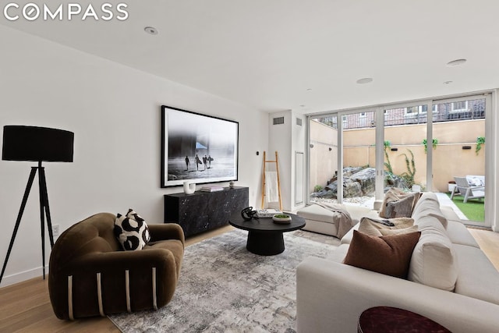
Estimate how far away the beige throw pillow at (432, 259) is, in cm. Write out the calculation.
Opposite edges: (429, 226), (429, 286)
True size ≈ 32.2 cm
Size in pixels = 286 - 226 = 60 px
Focal length ≈ 230 px
Distance = focal length · true size / size in pixels = 230 · 32.2 / 60 = 123.4 cm
